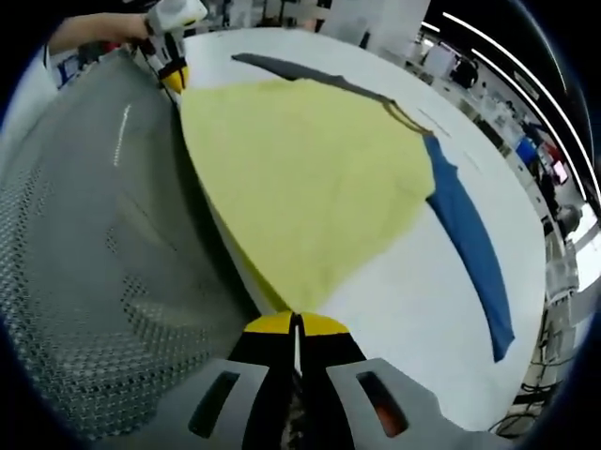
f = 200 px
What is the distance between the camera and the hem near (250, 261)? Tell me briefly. 15.6 centimetres, roughly.
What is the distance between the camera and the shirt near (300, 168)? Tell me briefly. 21.0 centimetres, roughly.
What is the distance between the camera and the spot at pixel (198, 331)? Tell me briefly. 11.9 centimetres, roughly.
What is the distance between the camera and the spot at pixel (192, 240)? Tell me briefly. 16.0 centimetres, roughly.
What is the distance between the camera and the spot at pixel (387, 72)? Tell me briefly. 59.2 centimetres, roughly.
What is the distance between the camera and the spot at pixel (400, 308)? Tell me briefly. 15.4 centimetres, roughly.
